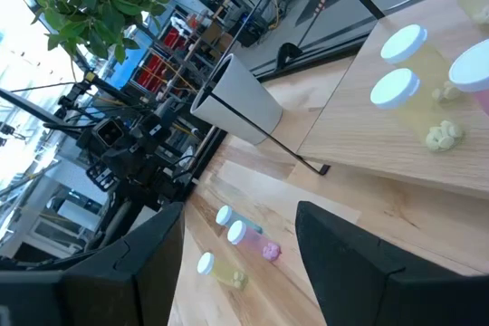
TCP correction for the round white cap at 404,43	Right: 113 mm, then up: 63 mm.
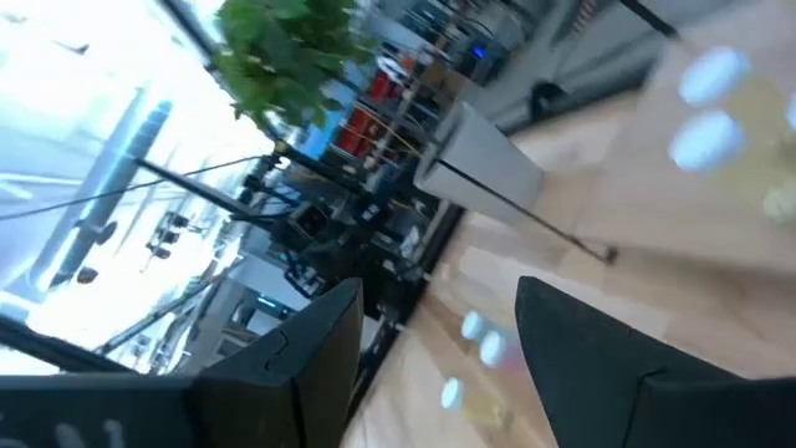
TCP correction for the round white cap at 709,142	Right: 120 mm, then up: 30 mm.
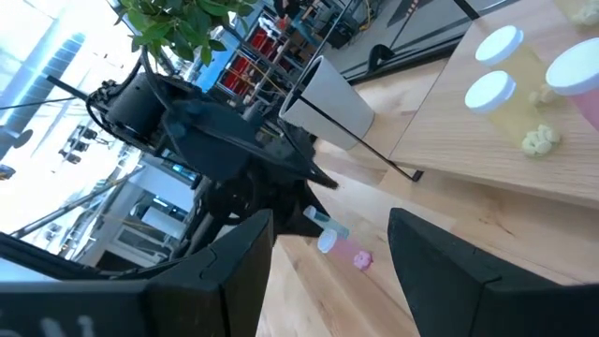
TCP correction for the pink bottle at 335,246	Right: 23 mm, then down: 139 mm.
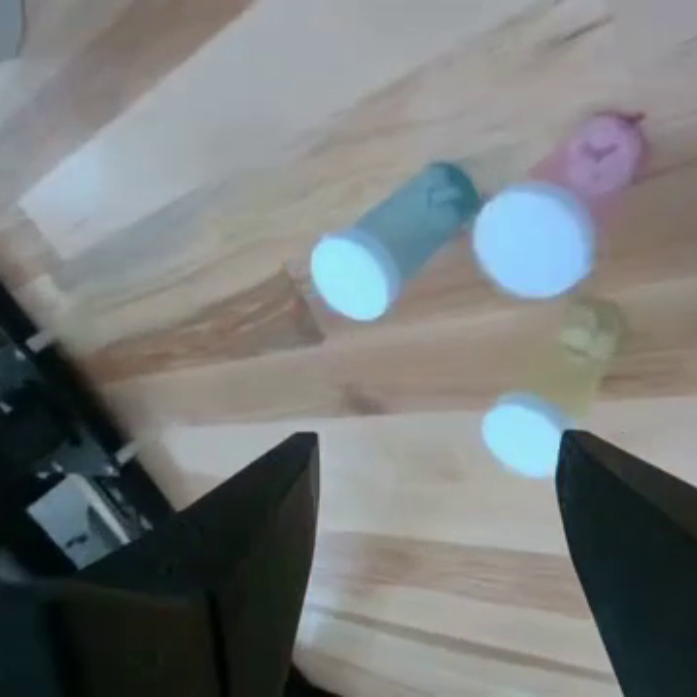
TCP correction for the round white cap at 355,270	Left: 18 mm, then up: 18 mm.
